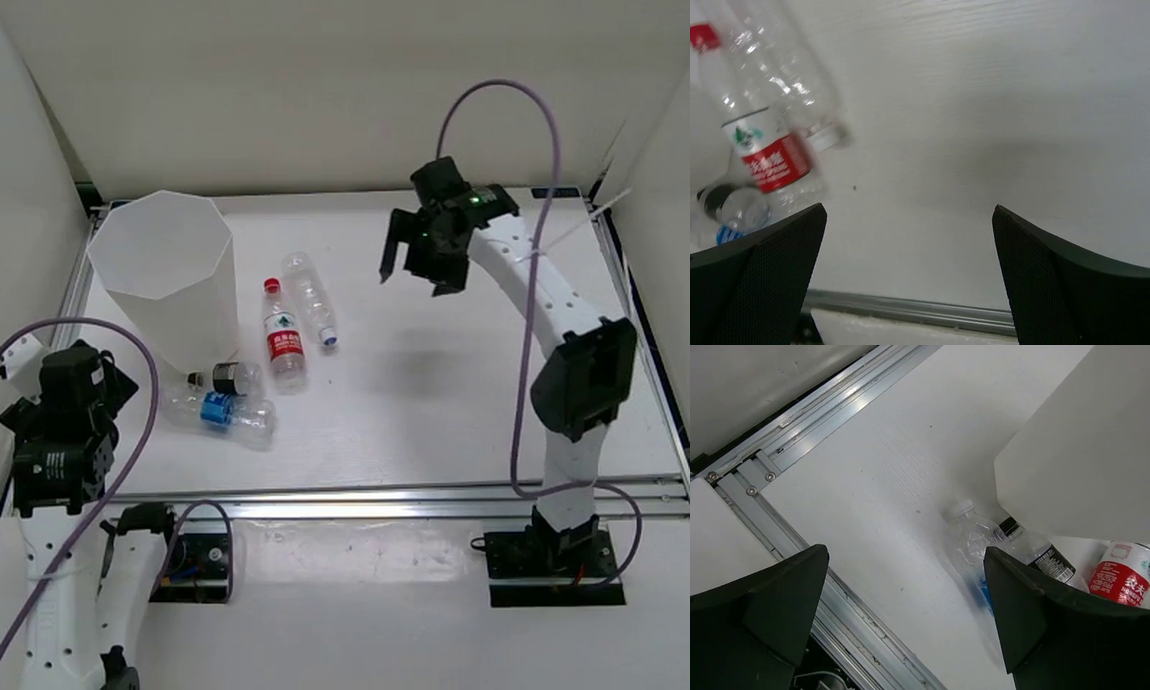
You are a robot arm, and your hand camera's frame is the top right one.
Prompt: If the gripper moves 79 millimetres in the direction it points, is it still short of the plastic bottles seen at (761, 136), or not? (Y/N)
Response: Y

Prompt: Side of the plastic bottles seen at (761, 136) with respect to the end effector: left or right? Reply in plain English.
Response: Should be left.

